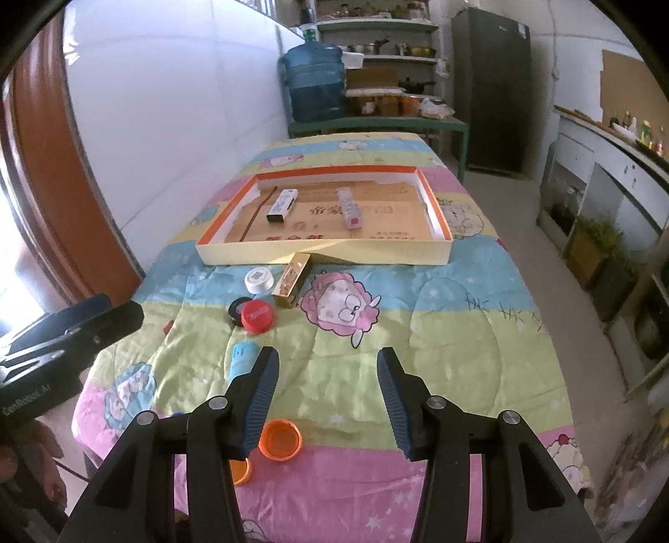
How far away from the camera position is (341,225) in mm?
330

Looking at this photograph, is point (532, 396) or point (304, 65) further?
point (304, 65)

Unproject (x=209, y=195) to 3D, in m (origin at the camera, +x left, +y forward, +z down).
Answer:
(0.257, 0.483, -0.193)

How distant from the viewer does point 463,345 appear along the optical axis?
0.634ft

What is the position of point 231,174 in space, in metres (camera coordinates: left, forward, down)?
(0.243, 0.564, -0.275)

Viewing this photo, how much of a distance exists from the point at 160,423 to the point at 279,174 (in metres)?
0.45

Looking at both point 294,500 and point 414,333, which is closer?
point 294,500

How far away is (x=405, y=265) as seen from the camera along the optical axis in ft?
0.88

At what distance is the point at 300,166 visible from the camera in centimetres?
53.2

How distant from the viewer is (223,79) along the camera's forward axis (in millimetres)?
451

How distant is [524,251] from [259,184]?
125.6 cm

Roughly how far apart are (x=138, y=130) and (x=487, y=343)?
0.53 meters

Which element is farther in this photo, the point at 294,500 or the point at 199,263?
the point at 199,263

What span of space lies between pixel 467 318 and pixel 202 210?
0.49 m

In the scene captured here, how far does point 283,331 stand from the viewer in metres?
0.22

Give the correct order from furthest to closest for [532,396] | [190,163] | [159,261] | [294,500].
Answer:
[190,163] → [159,261] → [532,396] → [294,500]

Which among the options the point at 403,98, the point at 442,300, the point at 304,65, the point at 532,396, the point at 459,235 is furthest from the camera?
the point at 403,98

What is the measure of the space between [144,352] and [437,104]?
1.30m

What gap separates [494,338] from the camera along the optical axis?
192 mm

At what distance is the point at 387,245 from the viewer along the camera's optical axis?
0.833ft

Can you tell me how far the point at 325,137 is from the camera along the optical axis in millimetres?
737

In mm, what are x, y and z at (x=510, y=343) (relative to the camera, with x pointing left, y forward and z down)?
(-161, 185, 51)

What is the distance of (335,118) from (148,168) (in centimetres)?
90.4
